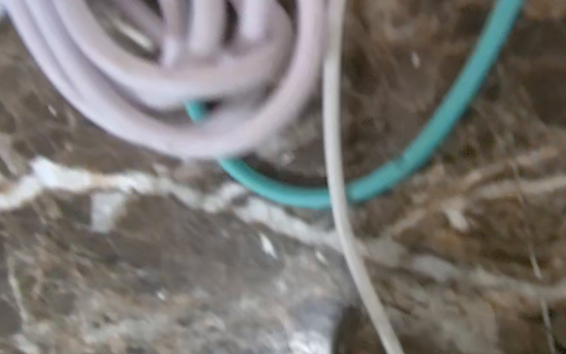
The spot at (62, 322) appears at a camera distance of 13.8 cm.
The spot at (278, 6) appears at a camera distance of 7.0 cm.
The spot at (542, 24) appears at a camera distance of 6.7 cm.
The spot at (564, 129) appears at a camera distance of 6.9 cm.
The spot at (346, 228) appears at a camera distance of 9.2 cm.
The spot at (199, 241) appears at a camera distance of 11.2 cm.
